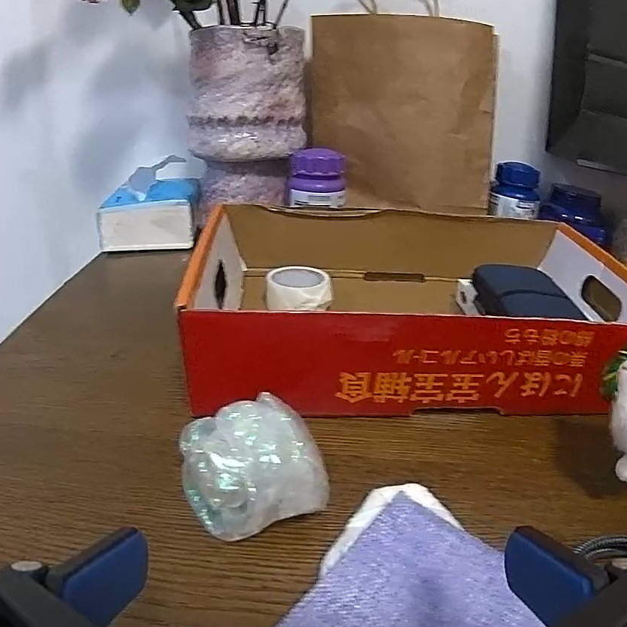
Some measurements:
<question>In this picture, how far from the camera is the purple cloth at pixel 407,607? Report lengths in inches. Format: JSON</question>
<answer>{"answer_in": 8.0}</answer>
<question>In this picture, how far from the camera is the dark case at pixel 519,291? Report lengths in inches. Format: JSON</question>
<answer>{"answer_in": 15.1}</answer>
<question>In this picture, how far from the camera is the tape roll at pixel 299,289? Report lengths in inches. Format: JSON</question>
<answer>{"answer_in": 16.9}</answer>
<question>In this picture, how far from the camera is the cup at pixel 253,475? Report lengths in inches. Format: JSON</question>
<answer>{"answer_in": 9.0}</answer>
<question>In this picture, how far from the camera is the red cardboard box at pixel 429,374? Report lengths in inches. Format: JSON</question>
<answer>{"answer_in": 12.6}</answer>
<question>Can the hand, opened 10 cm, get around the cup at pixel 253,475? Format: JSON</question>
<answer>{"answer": true}</answer>
